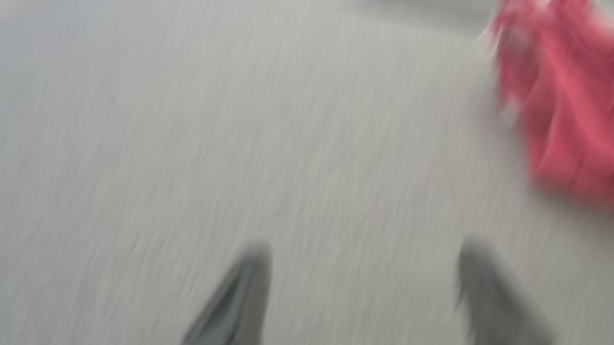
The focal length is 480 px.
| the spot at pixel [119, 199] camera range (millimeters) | 207 |
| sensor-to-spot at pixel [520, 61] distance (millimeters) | 259 |
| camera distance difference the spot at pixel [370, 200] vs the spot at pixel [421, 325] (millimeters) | 46 |
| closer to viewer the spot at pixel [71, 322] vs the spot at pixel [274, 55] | spot at pixel [71, 322] |
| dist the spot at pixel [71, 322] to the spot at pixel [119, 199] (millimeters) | 57 |
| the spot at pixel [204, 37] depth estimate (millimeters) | 329 |
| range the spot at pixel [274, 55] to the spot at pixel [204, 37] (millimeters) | 51 |
